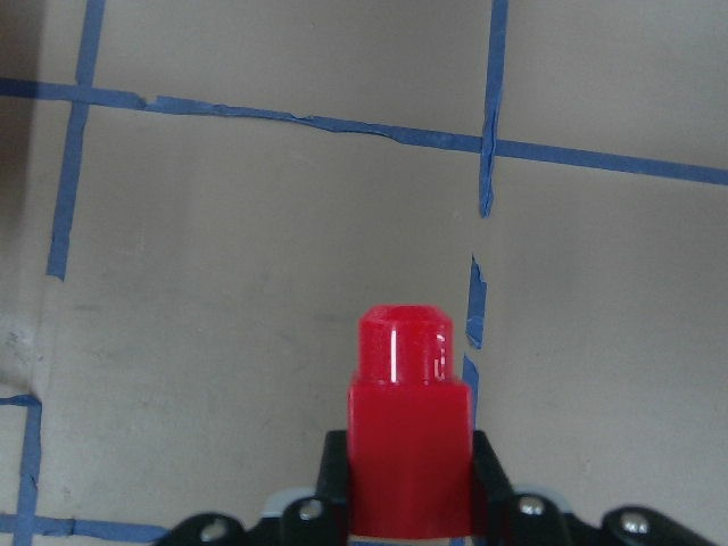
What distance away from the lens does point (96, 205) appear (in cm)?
29.8

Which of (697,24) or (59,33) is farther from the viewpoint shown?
(697,24)

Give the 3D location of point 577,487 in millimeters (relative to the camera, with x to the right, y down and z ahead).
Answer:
(124, 126, 310)

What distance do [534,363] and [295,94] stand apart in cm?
21.1

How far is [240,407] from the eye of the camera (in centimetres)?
29.8

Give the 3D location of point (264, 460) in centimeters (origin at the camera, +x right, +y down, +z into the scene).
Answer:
(-5.7, 10.5, 29.7)

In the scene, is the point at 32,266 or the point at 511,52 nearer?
the point at 32,266

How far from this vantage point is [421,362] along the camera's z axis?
138 millimetres

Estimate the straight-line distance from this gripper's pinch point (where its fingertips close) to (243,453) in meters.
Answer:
0.16

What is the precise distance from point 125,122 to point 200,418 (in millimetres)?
173

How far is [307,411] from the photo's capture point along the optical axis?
301mm

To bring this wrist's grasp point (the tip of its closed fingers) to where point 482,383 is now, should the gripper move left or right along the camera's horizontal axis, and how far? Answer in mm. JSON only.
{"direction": "right", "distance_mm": 56}

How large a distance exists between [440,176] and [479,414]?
5.55 inches

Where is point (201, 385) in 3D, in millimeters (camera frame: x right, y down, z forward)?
(-92, 63, 297)

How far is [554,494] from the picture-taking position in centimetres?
30.8

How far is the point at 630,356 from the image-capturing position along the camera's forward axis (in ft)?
1.04

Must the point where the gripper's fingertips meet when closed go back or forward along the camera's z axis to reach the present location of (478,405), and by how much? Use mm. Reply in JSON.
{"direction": "forward", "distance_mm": 148}

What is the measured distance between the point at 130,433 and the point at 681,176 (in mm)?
358

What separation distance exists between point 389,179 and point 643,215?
15.6cm

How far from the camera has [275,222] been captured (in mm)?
305

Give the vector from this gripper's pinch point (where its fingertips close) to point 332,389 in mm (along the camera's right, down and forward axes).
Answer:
(-31, 9, 142)

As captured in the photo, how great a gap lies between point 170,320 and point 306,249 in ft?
0.28

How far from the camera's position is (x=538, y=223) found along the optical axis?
12.44 inches

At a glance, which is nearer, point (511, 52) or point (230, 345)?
point (230, 345)

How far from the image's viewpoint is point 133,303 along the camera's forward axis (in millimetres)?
297
